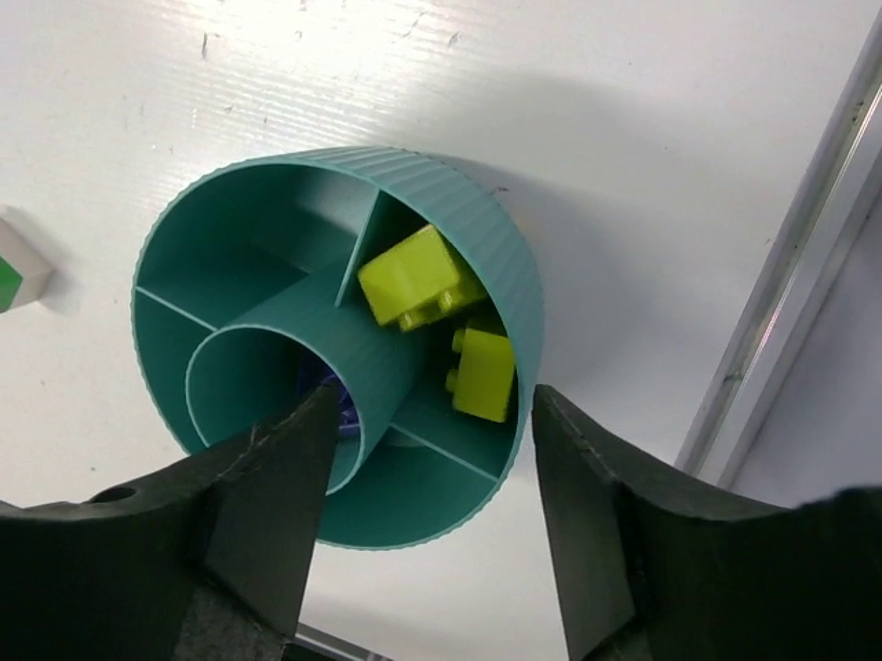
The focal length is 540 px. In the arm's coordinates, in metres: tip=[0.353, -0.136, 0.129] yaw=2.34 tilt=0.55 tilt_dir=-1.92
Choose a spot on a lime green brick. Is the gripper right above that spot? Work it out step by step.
Lime green brick: pixel (418, 282)
Going straight down, the gripper lands at: (467, 340)
Error right in the picture ≈ -0.012 m
Error up in the picture ≈ 0.024 m
Picture right, in the arm's axes = (cos(yaw), sin(yaw)) = (cos(2.34), sin(2.34)) = (-0.696, 0.718)
Picture up, in the arm's axes = (-sin(yaw), cos(yaw)) = (-0.718, -0.696)
Move = error right × picture right + error up × picture up = -0.012 × (-0.696, 0.718) + 0.024 × (-0.718, -0.696) = (-0.009, -0.025) m
Target = tip + move = (0.353, -0.136) + (-0.009, -0.025) = (0.344, -0.161) m
Distance to move = √((-0.009)² + (-0.025)²) = 0.027 m
Lined up (within 0.02 m)? 0.027 ≥ 0.02, so no
